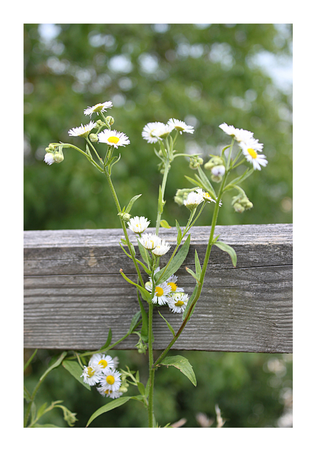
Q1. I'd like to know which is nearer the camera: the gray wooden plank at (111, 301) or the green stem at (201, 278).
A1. The green stem

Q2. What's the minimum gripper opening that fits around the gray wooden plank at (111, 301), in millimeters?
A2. About 145 mm

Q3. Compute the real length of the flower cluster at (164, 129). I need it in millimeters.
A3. About 53 mm

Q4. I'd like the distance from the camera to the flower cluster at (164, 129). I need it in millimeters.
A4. About 441 mm

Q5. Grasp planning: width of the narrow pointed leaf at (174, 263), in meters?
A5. About 0.011 m

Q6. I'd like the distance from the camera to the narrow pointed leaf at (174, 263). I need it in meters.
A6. About 0.441 m

